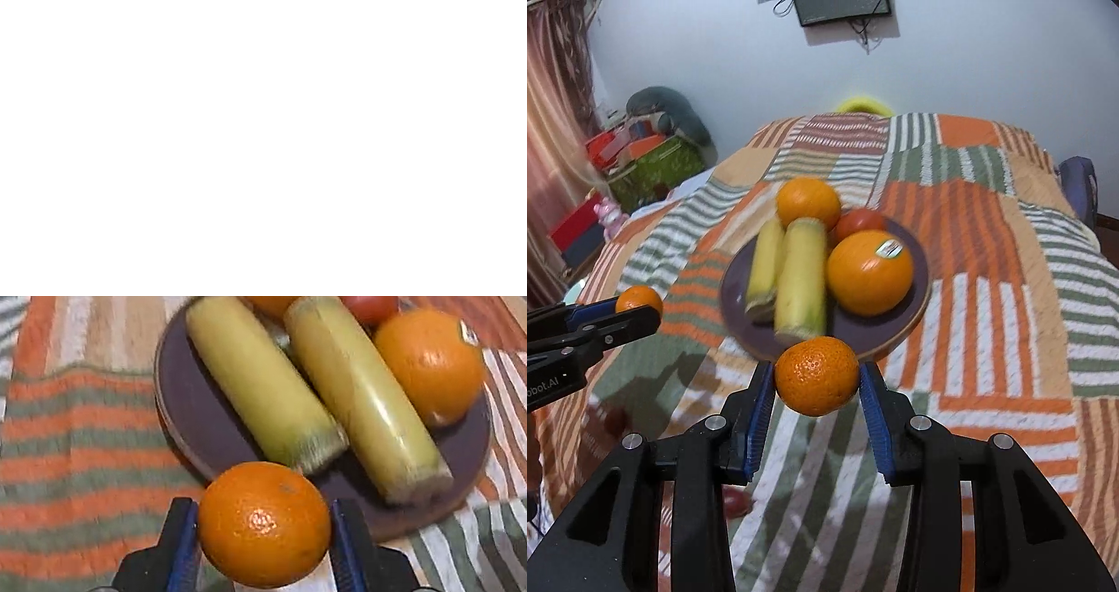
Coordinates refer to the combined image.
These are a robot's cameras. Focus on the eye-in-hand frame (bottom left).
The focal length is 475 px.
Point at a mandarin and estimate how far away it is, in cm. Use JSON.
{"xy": [265, 523], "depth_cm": 10.4}
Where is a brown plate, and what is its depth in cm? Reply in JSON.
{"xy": [190, 404], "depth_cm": 23.3}
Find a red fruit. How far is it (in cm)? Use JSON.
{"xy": [368, 298], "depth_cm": 27.0}
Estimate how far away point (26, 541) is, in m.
0.185
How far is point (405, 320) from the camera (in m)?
0.246
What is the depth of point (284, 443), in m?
0.211
